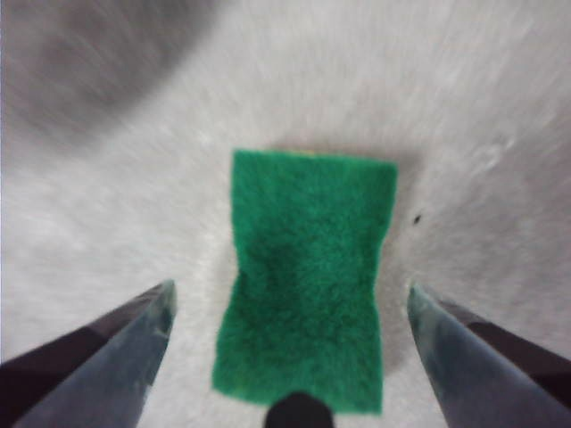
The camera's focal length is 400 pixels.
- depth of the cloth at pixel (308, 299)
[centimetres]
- 16 centimetres
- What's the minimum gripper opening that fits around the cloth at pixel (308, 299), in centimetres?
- 6 centimetres
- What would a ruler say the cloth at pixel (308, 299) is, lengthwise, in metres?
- 0.09 metres
